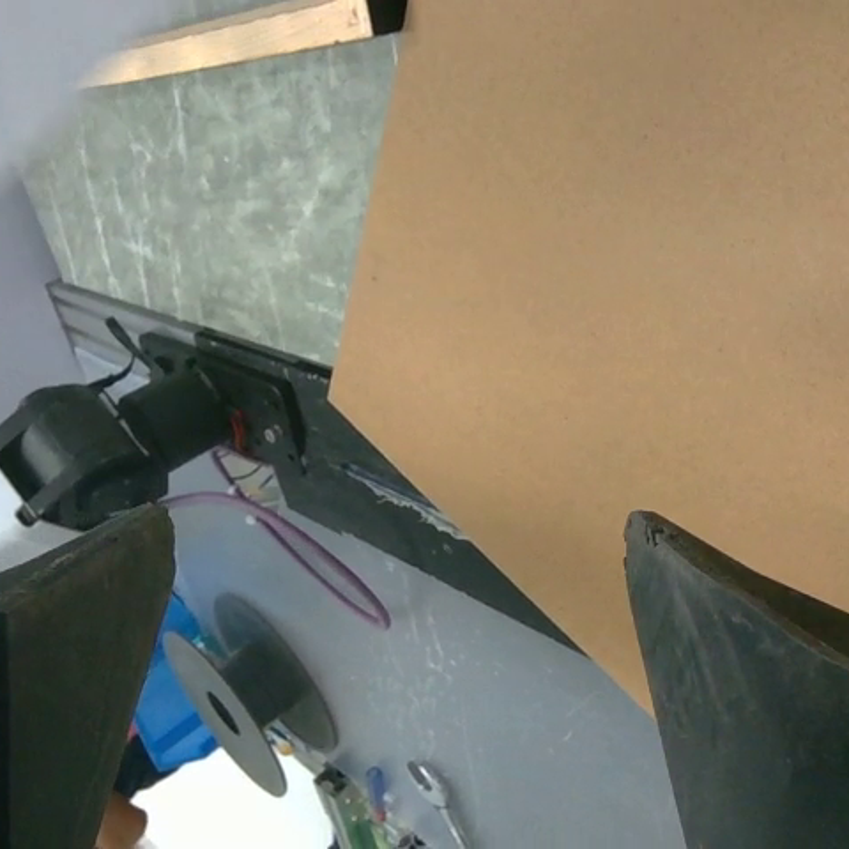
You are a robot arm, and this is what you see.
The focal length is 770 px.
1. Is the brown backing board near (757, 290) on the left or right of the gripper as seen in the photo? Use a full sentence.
With respect to the fingers, the brown backing board near (757, 290) is located on the right.
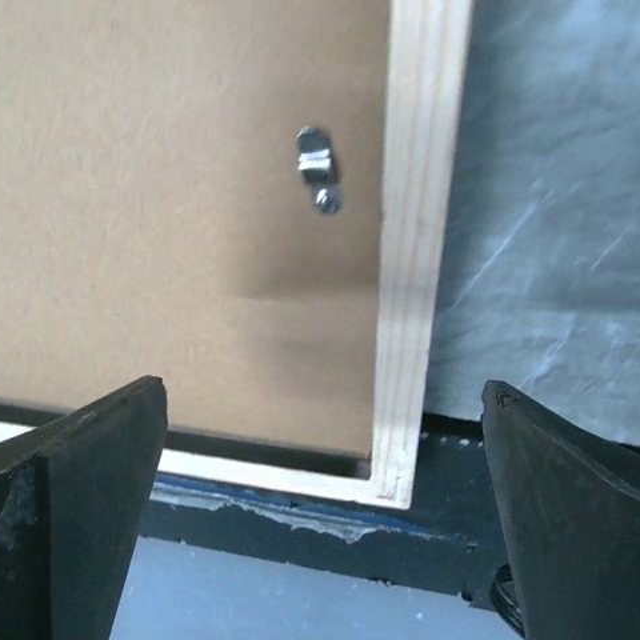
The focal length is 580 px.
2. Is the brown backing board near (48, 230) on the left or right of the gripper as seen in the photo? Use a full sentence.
With respect to the fingers, the brown backing board is located on the left.
